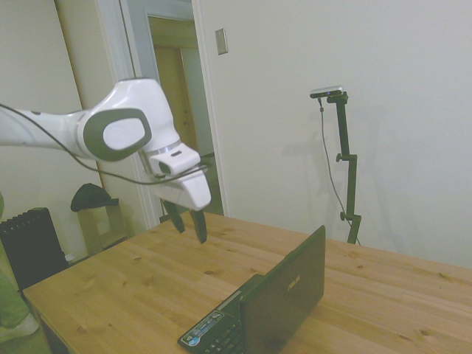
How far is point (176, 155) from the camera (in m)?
0.540
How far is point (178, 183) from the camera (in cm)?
55.9
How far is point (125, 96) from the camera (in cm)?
49.5
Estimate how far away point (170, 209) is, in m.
0.660
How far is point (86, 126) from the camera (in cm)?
45.4
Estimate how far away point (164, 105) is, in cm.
53.8
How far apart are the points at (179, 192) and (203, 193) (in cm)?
5.5
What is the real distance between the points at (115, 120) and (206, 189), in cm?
20.0
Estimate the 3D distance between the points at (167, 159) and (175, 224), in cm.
20.2
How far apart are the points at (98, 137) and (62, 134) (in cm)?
12.1
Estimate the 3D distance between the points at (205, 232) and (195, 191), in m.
0.130
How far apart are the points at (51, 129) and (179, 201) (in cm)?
26.2
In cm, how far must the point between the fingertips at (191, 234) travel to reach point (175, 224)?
4.6
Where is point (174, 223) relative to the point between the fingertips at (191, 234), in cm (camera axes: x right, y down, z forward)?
-4.2, -2.3, 1.6
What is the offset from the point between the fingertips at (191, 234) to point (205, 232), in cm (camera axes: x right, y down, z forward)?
3.6, -1.0, -3.7
